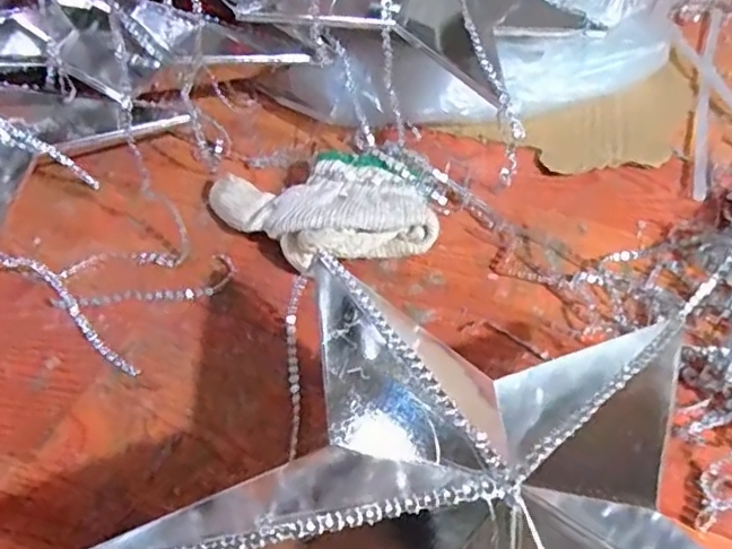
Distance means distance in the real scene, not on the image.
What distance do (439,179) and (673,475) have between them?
0.210 metres

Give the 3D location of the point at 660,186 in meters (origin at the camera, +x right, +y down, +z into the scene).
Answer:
(0.197, -0.059, 0.437)

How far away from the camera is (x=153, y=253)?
37.7cm

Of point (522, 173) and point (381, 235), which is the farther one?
point (522, 173)

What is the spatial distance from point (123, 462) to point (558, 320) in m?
0.235

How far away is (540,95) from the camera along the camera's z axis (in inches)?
18.10

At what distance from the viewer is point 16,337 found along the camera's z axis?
33.7 centimetres

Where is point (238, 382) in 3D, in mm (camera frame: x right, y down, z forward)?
(-65, 54, 328)

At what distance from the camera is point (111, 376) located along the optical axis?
12.90 inches

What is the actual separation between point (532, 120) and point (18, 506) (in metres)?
0.393

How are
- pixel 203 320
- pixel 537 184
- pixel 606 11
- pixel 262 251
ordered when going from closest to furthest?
pixel 203 320 → pixel 262 251 → pixel 537 184 → pixel 606 11

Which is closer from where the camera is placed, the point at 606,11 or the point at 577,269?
the point at 577,269

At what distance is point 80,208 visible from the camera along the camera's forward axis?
0.394 metres

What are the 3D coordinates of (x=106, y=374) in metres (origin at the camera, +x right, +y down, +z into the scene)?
(-0.132, 0.051, 0.328)

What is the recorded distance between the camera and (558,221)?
413mm

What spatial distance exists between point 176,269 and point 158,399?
0.084 m

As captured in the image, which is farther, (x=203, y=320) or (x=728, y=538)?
(x=203, y=320)

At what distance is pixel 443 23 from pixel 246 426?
0.306 m

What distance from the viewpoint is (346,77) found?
0.427 meters

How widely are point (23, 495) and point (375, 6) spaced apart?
35.0cm

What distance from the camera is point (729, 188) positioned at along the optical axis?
438 millimetres

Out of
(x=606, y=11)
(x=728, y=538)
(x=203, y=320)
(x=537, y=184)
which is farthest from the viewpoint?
(x=606, y=11)

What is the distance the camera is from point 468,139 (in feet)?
1.517
